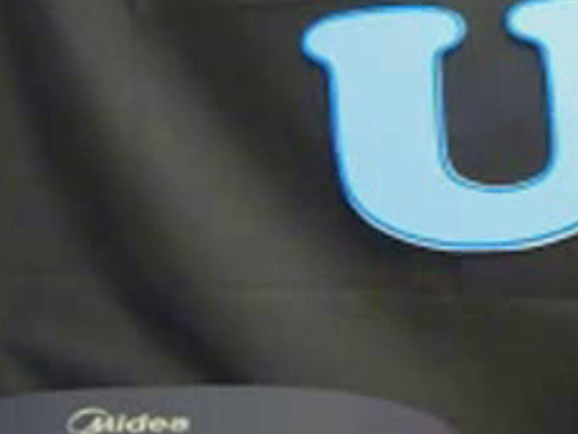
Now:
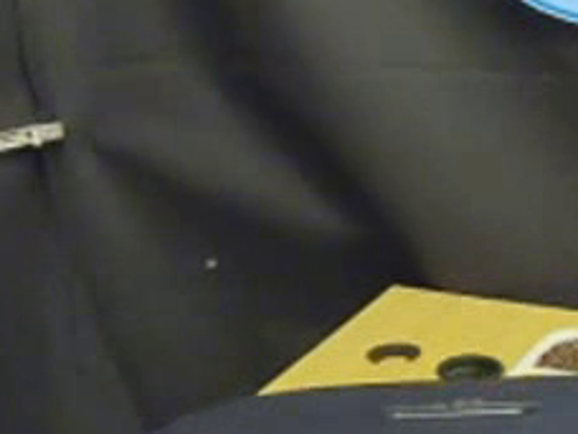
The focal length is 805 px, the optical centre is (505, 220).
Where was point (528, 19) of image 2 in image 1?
[382, 243]
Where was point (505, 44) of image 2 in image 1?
[366, 263]
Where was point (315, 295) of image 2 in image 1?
out of view
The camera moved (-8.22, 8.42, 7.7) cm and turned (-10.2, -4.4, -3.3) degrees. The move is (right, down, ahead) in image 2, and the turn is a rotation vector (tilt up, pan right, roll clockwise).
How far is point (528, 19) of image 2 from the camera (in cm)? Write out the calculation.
Match in image 1: (382, 243)
Lens distortion: too large to triangulate
Depth ~ 73.1 cm
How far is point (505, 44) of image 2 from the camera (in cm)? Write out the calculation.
Match in image 1: (366, 263)
Lens distortion: too large to triangulate
Depth ~ 74.6 cm
